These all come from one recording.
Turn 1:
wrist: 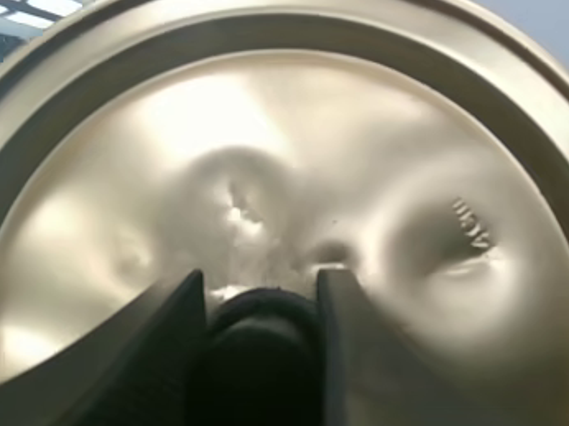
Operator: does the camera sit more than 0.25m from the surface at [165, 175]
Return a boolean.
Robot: false
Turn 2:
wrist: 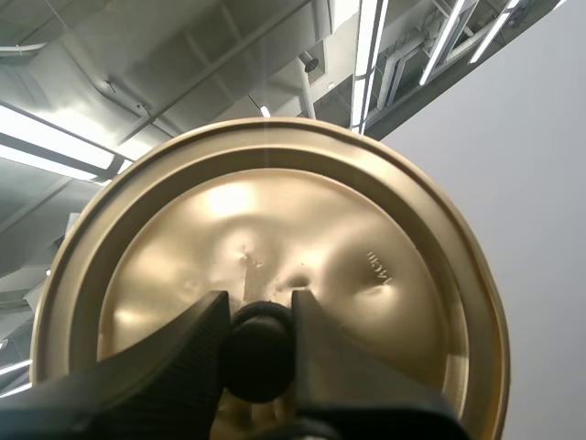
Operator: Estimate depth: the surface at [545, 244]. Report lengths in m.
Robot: around 0.298m
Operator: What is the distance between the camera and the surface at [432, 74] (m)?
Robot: around 1.965m
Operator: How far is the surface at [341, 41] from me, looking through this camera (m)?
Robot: around 1.528m
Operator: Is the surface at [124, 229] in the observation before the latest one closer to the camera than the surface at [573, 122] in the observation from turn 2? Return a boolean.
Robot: true
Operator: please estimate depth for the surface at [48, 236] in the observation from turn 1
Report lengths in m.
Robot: around 0.159m
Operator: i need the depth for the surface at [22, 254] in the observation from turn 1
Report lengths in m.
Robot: around 0.160m
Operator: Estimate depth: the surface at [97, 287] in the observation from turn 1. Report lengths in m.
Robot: around 0.157m
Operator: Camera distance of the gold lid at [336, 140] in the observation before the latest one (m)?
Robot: around 0.151m
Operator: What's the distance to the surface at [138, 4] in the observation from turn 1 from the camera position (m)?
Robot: around 0.148m
